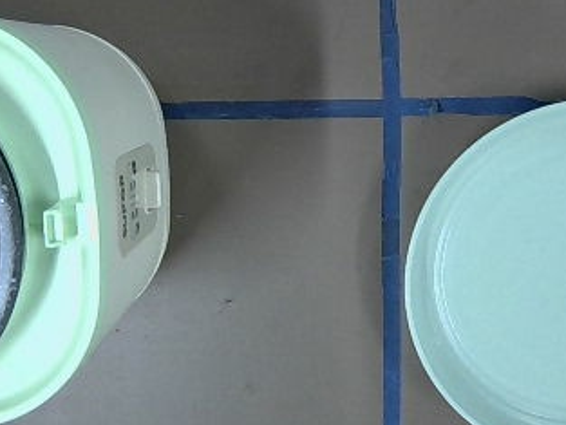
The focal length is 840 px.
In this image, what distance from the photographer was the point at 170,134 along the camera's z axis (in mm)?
474

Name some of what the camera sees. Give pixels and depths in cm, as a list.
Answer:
- side label [138,203]: 38.3 cm

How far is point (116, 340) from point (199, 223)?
3.41 inches

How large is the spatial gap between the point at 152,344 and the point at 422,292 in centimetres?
16.0

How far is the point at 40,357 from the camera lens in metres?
0.339

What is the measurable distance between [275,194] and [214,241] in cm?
4.5

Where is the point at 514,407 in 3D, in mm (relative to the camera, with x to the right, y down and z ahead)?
(131, 110, 473)

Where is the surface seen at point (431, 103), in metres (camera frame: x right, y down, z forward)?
(0.082, -0.060, 0.455)

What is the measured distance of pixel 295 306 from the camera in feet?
1.597

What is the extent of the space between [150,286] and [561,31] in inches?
10.71

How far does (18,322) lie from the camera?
1.092 feet

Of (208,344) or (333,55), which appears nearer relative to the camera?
(333,55)

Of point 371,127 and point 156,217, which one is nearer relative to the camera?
point 156,217

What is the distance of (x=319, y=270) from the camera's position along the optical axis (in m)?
0.481

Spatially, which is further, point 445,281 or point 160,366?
point 160,366

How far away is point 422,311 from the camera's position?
0.463 meters

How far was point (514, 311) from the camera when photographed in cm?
46.4

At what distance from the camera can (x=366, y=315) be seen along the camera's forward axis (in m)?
0.483
